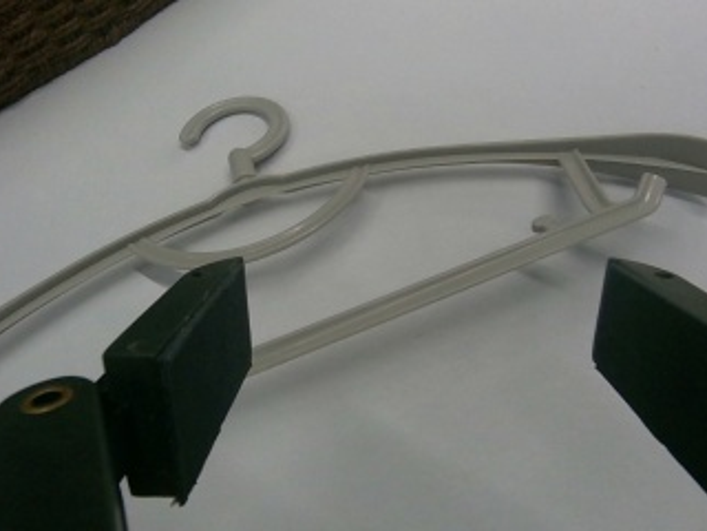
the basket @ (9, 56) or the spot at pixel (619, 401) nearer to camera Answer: spot at pixel (619, 401)
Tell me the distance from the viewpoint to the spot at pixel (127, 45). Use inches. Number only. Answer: 13.9
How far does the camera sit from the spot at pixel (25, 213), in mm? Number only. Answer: 276
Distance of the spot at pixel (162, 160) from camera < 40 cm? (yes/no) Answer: yes
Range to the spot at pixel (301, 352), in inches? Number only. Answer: 8.0
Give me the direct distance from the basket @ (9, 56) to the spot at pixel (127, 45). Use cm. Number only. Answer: 7.2
